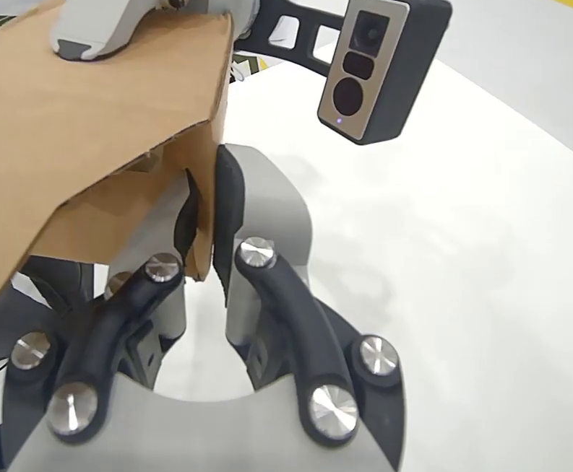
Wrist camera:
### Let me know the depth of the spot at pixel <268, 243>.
8.6 cm.

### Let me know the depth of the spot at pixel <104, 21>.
8.7 cm.

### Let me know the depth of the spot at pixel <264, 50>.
21.0 cm.

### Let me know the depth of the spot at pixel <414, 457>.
31.4 cm.

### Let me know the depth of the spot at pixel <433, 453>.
31.3 cm.

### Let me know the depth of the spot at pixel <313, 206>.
45.0 cm.

